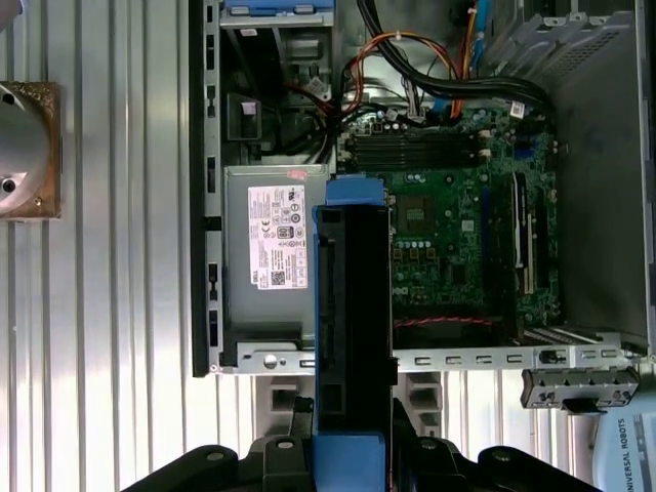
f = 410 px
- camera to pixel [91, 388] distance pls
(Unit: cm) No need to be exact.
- 46 cm
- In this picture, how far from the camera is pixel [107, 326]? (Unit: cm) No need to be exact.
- 46 cm
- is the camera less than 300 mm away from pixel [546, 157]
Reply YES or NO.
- NO
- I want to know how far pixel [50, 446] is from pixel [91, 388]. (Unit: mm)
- 80 mm
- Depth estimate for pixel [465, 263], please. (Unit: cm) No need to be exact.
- 44 cm
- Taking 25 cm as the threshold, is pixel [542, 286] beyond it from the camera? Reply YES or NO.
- YES
